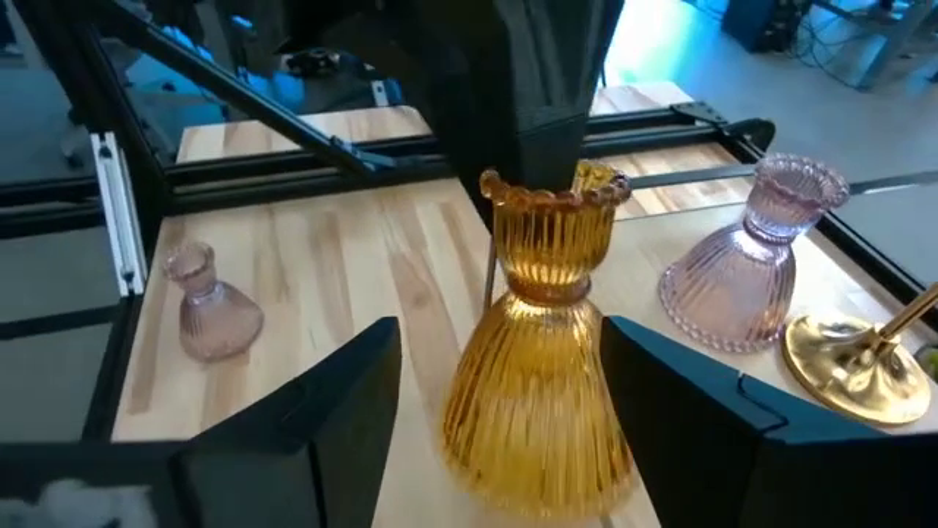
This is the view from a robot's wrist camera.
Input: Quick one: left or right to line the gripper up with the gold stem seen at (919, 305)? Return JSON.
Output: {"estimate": "right"}
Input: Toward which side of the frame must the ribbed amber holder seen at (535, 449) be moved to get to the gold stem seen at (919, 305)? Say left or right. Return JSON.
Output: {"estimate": "right"}
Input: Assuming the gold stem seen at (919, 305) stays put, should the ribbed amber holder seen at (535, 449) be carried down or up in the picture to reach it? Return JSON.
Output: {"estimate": "up"}
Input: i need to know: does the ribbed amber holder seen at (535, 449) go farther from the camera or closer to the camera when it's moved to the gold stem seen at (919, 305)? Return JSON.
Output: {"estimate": "farther"}
